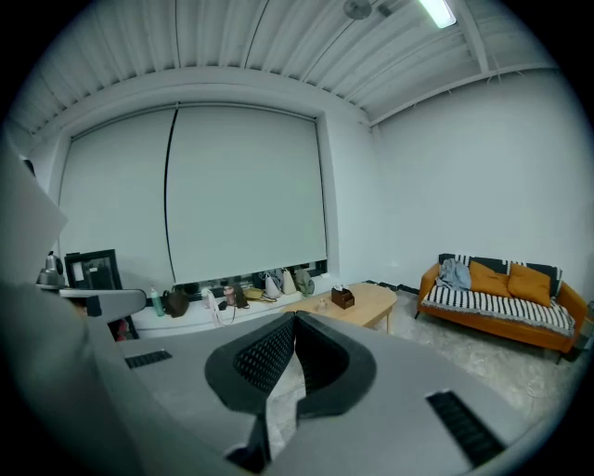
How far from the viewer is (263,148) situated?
1.385 meters

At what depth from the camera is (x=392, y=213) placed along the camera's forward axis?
76.60 inches

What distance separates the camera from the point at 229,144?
122.3cm

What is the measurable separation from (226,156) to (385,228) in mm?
2413

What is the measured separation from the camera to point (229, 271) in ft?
4.242

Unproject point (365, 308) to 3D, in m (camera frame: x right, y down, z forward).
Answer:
(0.496, 0.499, 0.899)

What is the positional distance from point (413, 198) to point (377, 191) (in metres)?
0.551

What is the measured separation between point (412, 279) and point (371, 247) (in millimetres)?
821

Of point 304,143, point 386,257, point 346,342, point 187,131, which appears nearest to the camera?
point 346,342

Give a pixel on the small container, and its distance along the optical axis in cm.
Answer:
(320, 304), 90.8 cm

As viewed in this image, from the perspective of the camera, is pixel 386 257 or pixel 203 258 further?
pixel 386 257

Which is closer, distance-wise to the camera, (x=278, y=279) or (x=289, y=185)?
(x=278, y=279)

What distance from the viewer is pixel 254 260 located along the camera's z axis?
4.606ft

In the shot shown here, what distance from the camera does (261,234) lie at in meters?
1.426

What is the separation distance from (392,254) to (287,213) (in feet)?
5.840

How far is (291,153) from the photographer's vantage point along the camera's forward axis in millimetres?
1545

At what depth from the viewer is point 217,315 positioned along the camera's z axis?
3.482 ft

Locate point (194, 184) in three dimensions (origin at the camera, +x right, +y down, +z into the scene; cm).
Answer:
(-96.9, -51.8, 111.1)
